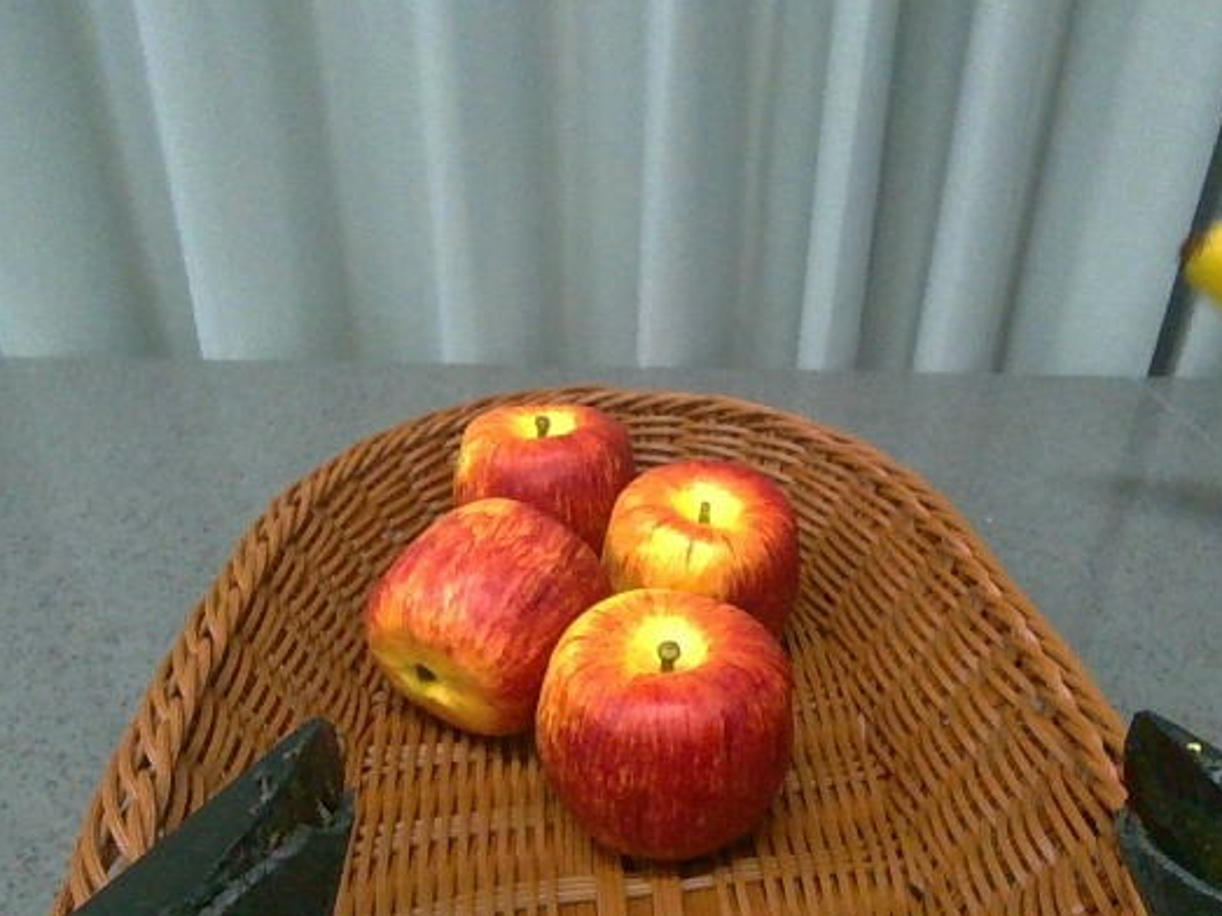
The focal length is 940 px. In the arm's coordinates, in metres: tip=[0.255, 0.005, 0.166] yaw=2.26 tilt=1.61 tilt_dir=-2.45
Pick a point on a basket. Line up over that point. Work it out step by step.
Basket: pixel (931, 914)
Where the gripper would land: below the image
Gap right in the image ≈ 0.069 m
Gap up in the image ≈ 0.084 m
Image right, in the arm's axes = (cos(yaw), sin(yaw)) = (cos(2.26), sin(2.26)) = (-0.636, 0.772)
Image up, in the arm's axes = (-sin(yaw), cos(yaw)) = (-0.772, -0.636)
Move = gap right × image right + gap up × image up = 0.069 × (-0.636, 0.772) + 0.084 × (-0.772, -0.636) = (-0.109, 0.000) m
Target = tip + move = (0.255, 0.005) + (-0.109, 0.000) = (0.146, 0.005) m
Length of the move = √((-0.109)² + 0.000²) = 0.109 m
Lined up to begin with (within 0.02 m)? 0.109 ≥ 0.02, so no
